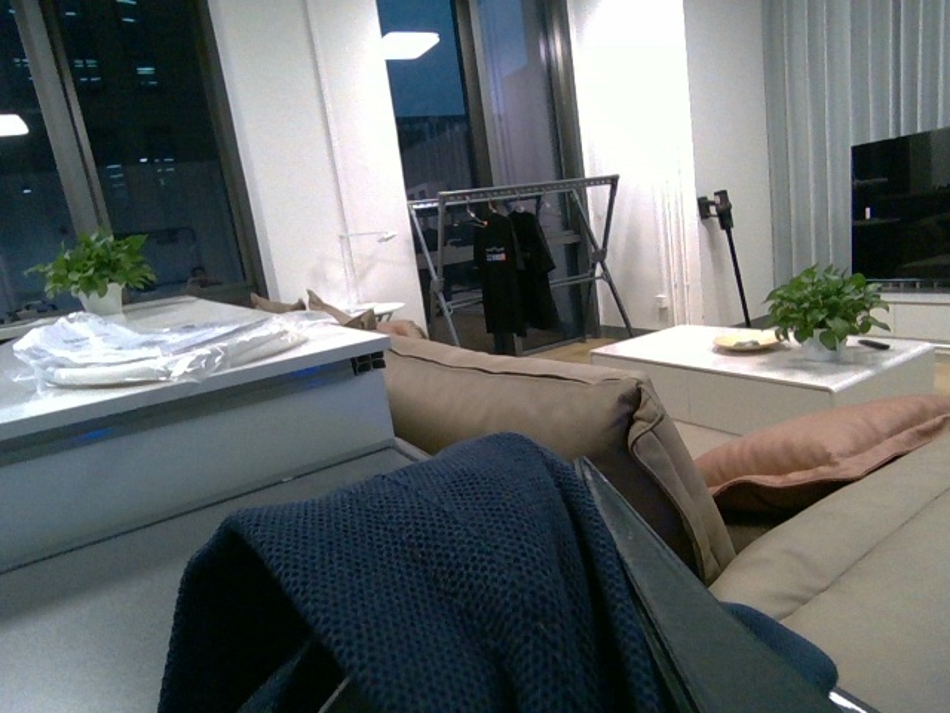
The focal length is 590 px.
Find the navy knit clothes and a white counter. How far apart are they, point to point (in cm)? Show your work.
Navy knit clothes: at (431, 581), depth ≈ 6.8 cm
White counter: at (178, 403), depth ≈ 58.1 cm
Difference across the image ≈ 28.6 cm
Depth difference = 58.1 − 6.8 = 51.3 cm
Total distance = √(difference across the image² + depth difference²) = √(28.6² + 51.3²) = 58.7 cm
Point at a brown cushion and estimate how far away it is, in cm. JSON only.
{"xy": [831, 444], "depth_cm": 88.0}
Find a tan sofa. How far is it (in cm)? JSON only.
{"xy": [521, 403], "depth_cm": 73.6}
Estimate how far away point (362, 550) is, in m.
0.07
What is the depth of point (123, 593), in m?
0.44
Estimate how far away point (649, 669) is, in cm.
6.4
